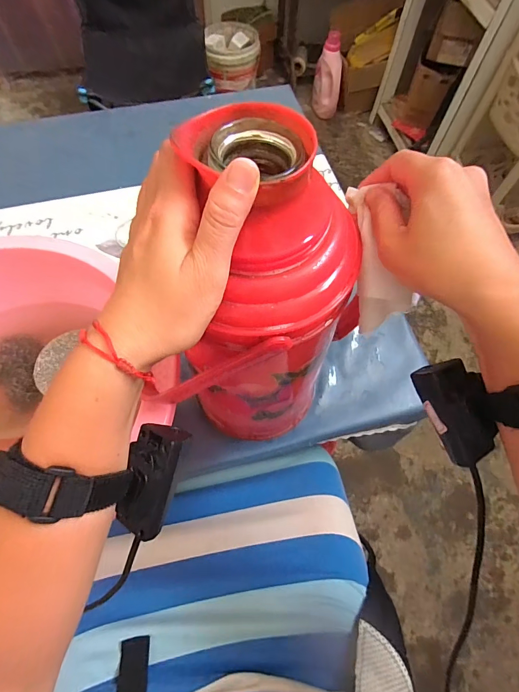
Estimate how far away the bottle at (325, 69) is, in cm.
155.3
